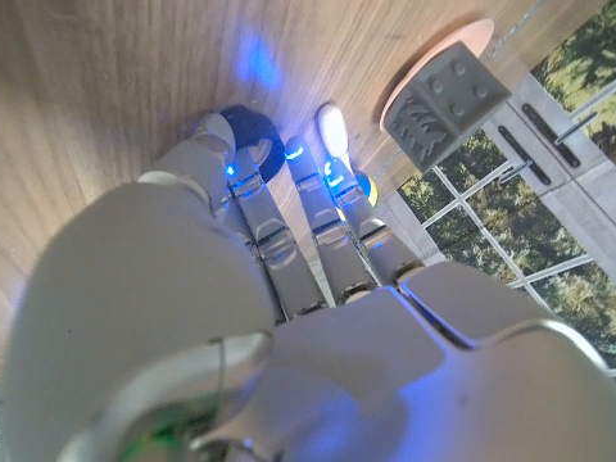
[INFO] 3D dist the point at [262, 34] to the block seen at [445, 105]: 5.7 inches
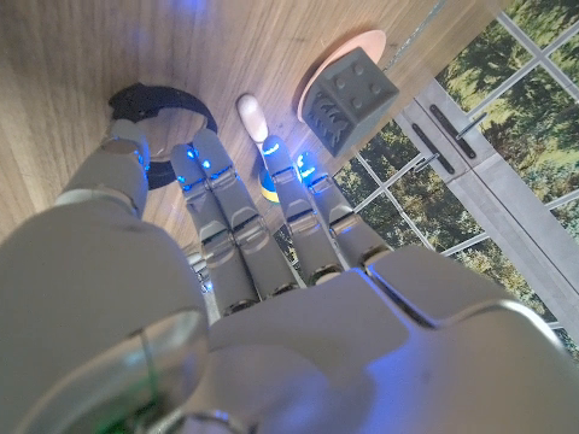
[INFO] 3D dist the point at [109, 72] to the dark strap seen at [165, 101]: 1.2 inches
